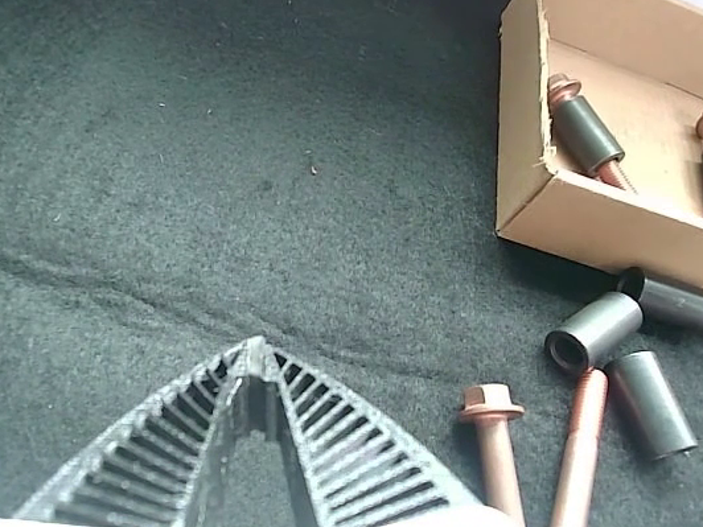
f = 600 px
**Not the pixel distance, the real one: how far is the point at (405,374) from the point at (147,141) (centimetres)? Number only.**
11.8

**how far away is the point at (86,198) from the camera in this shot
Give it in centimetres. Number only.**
18.6

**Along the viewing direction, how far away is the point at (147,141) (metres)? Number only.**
0.205

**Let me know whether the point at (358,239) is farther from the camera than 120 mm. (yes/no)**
Yes

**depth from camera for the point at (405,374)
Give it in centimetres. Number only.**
19.4

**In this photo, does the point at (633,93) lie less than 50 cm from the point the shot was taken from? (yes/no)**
Yes

